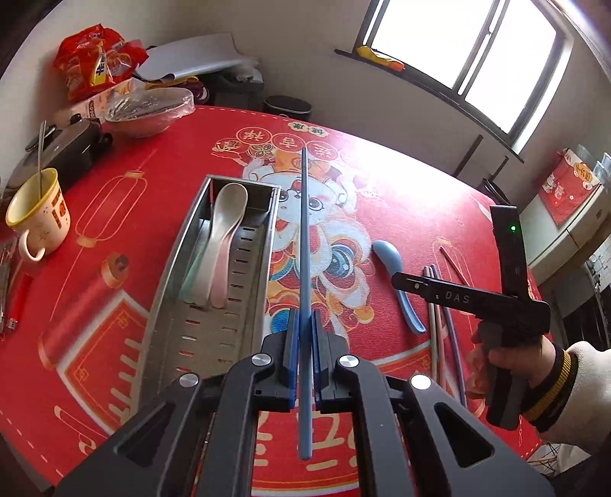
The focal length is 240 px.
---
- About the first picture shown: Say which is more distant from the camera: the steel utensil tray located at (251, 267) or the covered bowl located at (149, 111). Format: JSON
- {"value": "covered bowl"}
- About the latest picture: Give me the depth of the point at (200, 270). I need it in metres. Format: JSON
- {"value_m": 0.21}
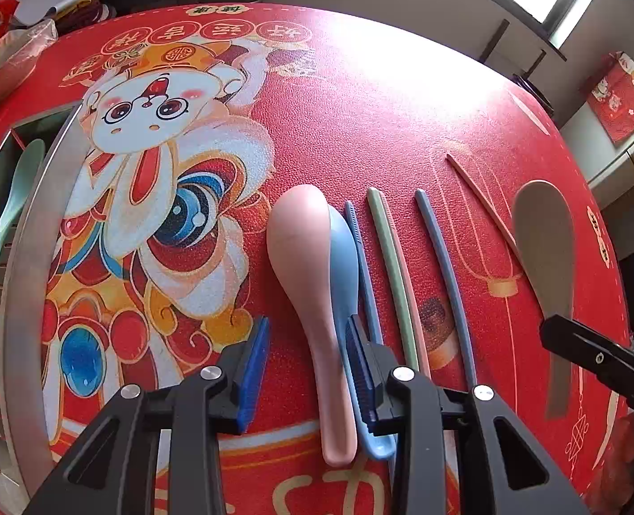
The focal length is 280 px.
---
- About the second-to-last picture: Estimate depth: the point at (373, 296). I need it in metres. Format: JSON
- {"value_m": 0.27}
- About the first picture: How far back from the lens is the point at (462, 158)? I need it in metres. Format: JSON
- {"value_m": 1.22}
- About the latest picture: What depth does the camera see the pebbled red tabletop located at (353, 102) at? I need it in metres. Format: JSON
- {"value_m": 0.22}
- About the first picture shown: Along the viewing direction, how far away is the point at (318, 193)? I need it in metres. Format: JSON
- {"value_m": 0.36}
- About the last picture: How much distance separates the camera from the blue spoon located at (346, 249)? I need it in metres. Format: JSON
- {"value_m": 0.13}
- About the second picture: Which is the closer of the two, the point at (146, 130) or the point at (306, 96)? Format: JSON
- {"value": "point at (146, 130)"}
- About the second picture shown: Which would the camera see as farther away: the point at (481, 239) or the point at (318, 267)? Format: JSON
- {"value": "point at (481, 239)"}
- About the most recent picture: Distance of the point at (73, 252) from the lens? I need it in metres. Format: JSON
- {"value_m": 0.12}
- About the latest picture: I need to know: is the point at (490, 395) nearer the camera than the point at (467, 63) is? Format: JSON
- {"value": true}
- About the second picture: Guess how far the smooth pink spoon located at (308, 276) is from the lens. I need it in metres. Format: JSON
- {"value_m": 0.13}
